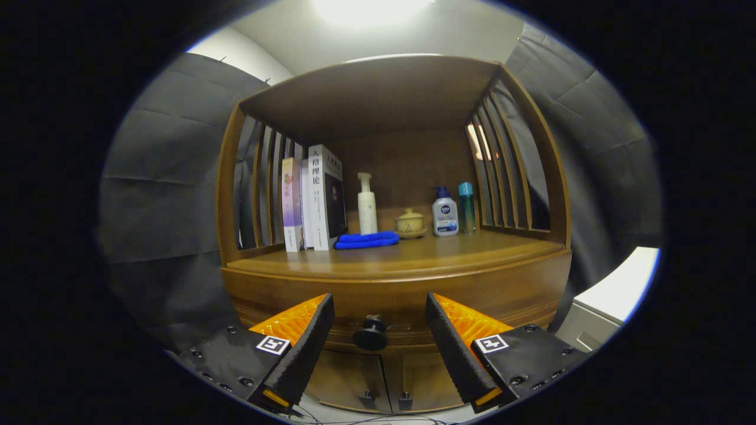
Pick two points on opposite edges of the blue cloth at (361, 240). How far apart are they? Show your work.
Physical span ≈ 13.2 cm
Edges: (336, 242), (399, 238)
Apparent span = sqrt((399 - 336)^2 + (242 - 238)^2) = 63 px
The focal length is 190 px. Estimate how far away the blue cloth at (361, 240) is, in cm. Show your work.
Depth = focal length * physical span / apparent span = 190 * 13.2 / 63 = 39.8 cm
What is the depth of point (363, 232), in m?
0.47
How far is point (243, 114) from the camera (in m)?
0.27
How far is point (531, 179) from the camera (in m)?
0.27
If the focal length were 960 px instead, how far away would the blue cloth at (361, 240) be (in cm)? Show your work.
Depth = focal length * physical span / apparent span = 960 * 13.2 / 63 = 201.1 cm
